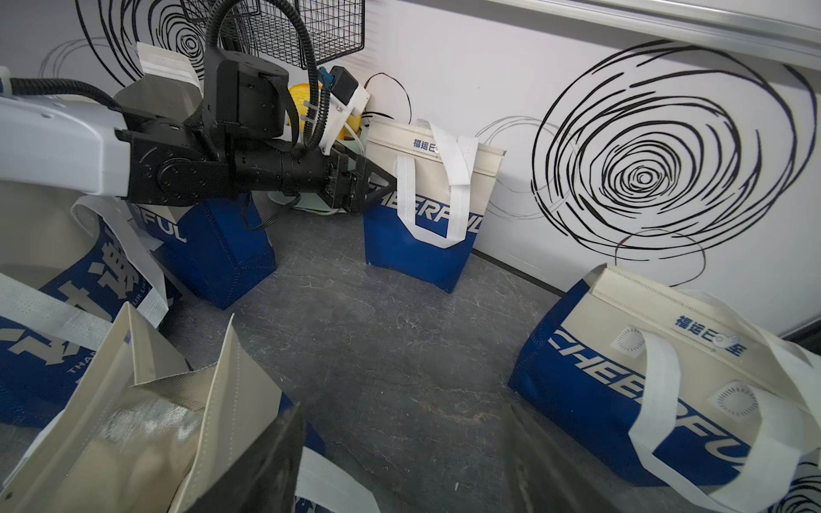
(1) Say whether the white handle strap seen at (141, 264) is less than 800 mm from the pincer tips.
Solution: Yes
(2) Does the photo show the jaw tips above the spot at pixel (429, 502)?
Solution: Yes
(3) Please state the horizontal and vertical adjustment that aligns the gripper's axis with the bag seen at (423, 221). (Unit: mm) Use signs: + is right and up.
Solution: 29, -66
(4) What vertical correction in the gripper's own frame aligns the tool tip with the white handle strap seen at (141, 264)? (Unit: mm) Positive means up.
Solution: -80
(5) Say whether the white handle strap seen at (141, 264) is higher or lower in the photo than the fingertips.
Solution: Higher
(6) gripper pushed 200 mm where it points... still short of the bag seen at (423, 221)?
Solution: Yes
